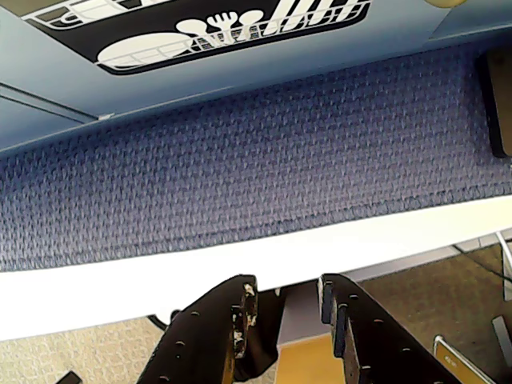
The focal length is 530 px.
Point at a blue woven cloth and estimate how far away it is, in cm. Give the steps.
Location: (281, 160)
Opposite edges: (234, 96), (259, 236)
Size in pixels = sqrt((259 - 234)**2 + (236 - 96)**2) = 142 px
Physical size ~ 7.9 cm
Distance = focal length * physical size / size in pixels = 530 * 7.9 / 142 = 29.5 cm
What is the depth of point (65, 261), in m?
0.302
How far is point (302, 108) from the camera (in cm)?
28.7
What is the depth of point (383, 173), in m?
0.289
